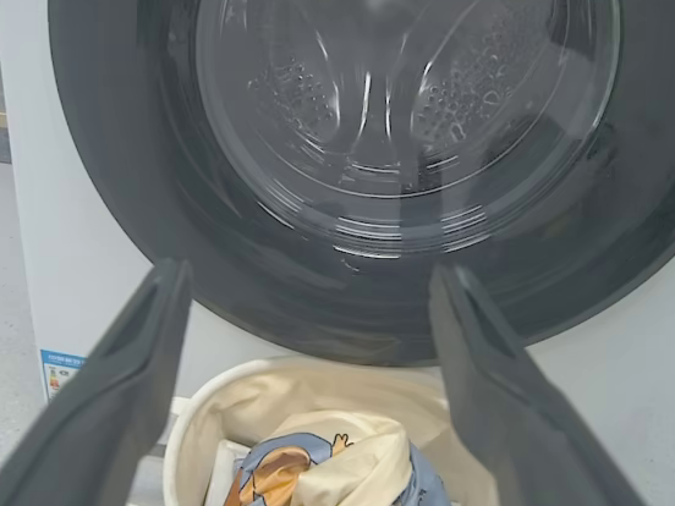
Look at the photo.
<question>Need depth of point (322, 81) from the camera. I need it in millimeters. Just the number.</question>
<answer>463</answer>
<question>Please tell me the depth of the drum located at (406, 69) as seen from the camera. I need it in millimeters. Just the number.</question>
<answer>454</answer>
<question>Would you say point (631, 115) sits under 330 millimetres away from the camera? (Y/N)</question>
<answer>N</answer>
<question>If I'm looking through this camera, how far away is point (486, 15)? I need it in millimeters. Just the number.</question>
<answer>420</answer>
<question>distance camera point (153, 187)
I need it in millimeters. Just the number.</question>
<answer>461</answer>
<question>I'd like the distance from the camera to point (402, 357). I need it in millimeters. Just the number.</question>
<answer>536</answer>
<question>how far the drum located at (406, 69) from point (384, 177)
I need it in millimeters. Just the number.</question>
<answer>95</answer>
